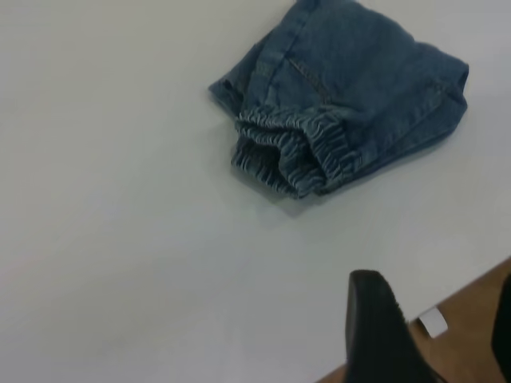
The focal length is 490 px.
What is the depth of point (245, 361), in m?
0.423
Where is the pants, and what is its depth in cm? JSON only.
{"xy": [359, 72], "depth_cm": 55.2}
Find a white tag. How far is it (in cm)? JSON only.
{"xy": [433, 321], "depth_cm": 47.2}
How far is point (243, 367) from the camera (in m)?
0.420
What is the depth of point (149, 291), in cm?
44.3
